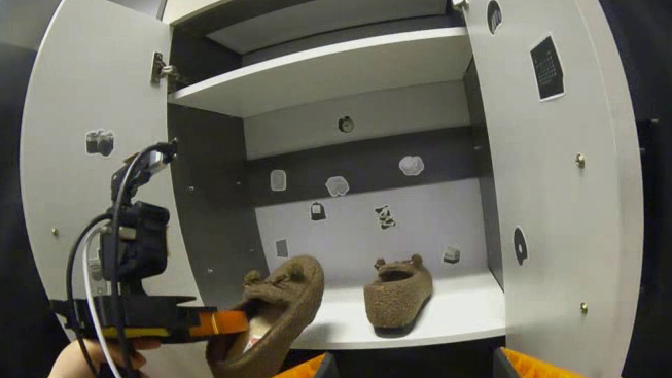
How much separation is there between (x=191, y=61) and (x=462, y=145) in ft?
2.03

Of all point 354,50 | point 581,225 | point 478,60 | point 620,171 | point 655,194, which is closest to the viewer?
point 620,171

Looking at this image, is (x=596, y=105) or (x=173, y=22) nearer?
(x=596, y=105)

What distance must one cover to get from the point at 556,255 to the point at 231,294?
2.011ft

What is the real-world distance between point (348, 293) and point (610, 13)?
134.6 cm

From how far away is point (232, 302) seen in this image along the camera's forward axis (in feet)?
2.06

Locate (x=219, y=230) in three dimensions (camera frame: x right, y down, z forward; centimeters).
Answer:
(-24.5, 9.2, 65.0)

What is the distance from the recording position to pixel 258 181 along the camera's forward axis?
0.80m

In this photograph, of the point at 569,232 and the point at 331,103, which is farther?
the point at 331,103

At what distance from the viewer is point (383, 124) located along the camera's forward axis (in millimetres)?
711

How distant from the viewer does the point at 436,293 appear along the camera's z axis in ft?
1.90

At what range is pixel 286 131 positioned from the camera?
2.547 ft

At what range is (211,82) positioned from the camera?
0.53 m

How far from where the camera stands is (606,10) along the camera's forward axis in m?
0.70

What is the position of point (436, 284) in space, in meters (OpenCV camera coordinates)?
(0.199, 0.222, 0.618)

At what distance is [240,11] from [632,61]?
3.867 ft

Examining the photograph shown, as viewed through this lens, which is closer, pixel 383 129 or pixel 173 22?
pixel 173 22

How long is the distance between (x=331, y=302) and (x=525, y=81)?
0.58m

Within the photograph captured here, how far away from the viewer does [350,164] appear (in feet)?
2.41

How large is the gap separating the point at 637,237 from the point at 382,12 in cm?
73.0

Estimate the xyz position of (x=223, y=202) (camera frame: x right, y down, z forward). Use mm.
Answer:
(-245, 30, 684)

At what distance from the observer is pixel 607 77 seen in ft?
0.35

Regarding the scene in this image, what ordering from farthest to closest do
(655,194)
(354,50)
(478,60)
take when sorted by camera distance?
(655,194) > (354,50) > (478,60)
